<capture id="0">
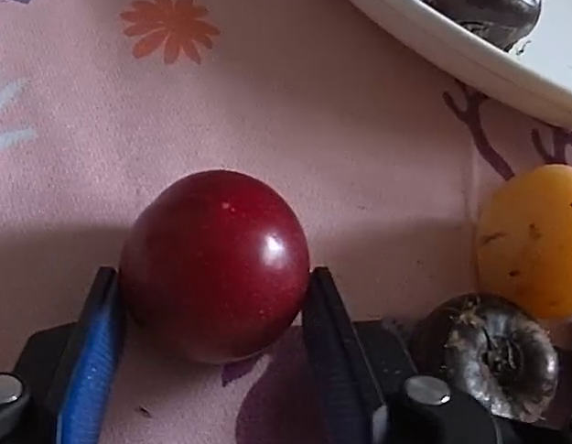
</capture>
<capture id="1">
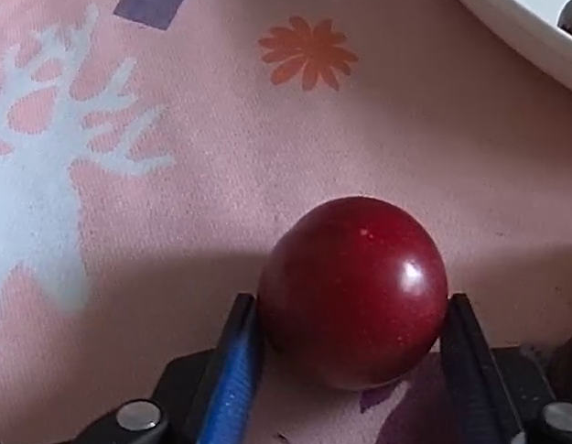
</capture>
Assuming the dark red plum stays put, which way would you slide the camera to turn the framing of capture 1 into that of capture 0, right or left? right
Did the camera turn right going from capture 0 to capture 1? no
